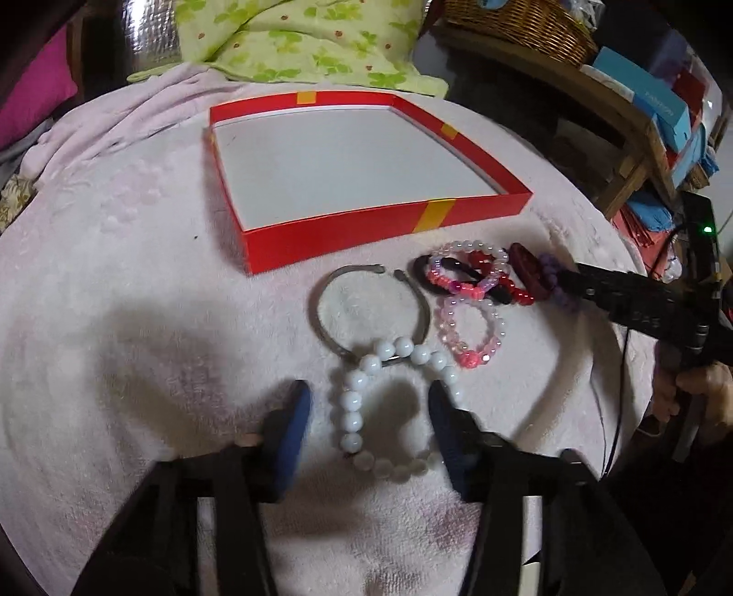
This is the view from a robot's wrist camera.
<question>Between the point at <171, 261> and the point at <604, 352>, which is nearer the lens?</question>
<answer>the point at <171, 261></answer>
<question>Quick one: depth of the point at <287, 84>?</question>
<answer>16.5 inches</answer>
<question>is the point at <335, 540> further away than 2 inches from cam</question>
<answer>yes</answer>
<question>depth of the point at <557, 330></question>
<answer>6.9 inches</answer>
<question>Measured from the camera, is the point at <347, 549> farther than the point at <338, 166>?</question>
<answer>no</answer>
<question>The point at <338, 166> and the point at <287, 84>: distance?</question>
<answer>16.6 inches</answer>
